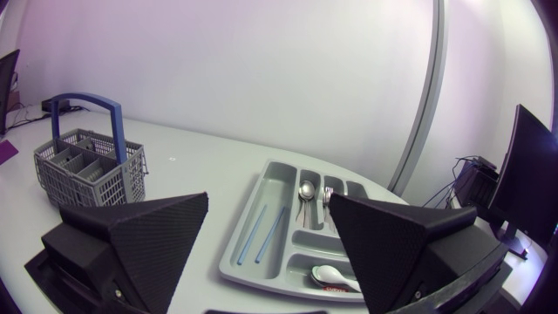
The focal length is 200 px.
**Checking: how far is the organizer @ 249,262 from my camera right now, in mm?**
About 277mm

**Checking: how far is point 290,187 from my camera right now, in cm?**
About 51.1cm

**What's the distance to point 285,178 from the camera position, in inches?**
About 21.2in

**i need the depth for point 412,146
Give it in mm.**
About 588mm

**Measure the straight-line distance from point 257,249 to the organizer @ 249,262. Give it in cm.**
About 3.2cm

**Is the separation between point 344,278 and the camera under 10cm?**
Nope

